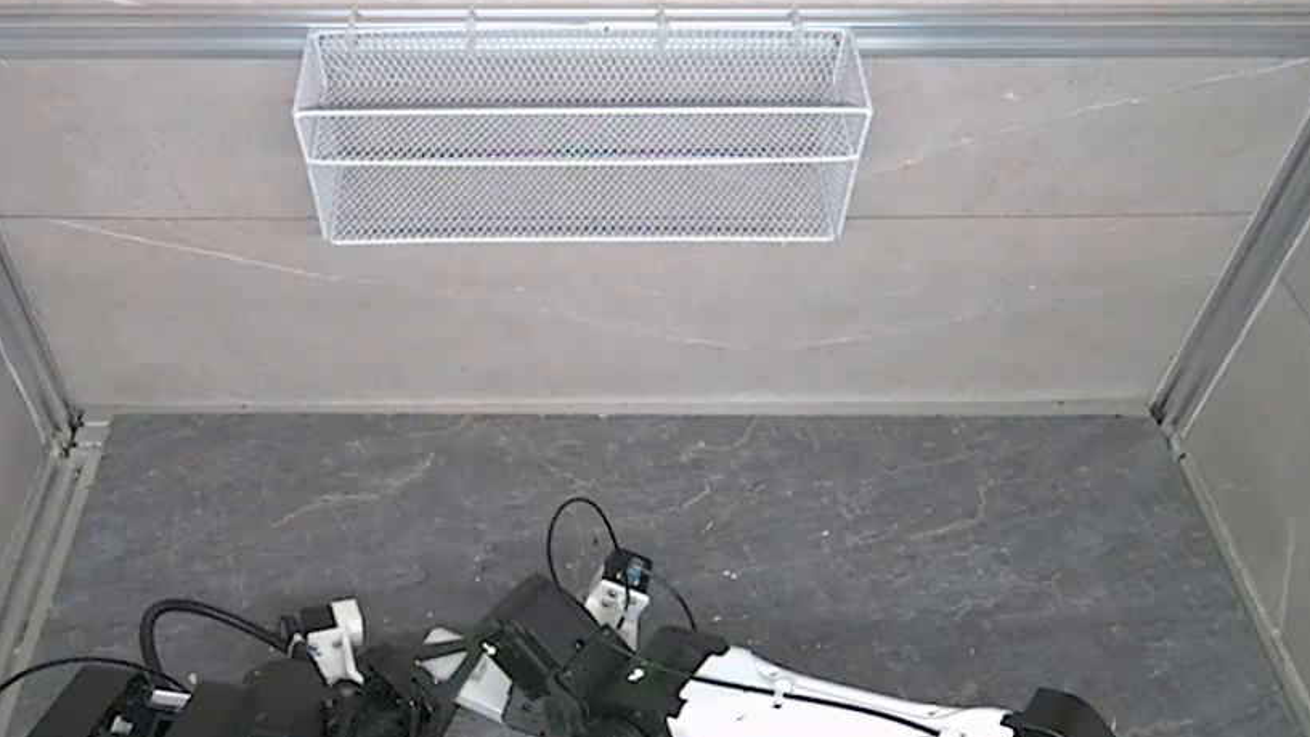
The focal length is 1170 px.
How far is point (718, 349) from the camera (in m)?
1.208
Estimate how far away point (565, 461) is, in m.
1.195
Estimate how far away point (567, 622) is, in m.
0.717
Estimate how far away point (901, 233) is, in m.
1.104
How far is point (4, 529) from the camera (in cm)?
118.7
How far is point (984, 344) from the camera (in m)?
1.204
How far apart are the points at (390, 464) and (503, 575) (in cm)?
18.8
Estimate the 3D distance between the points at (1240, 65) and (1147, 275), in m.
0.220
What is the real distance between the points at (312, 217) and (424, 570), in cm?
34.0
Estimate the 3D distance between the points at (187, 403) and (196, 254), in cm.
20.2
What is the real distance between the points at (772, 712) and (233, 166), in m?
0.718
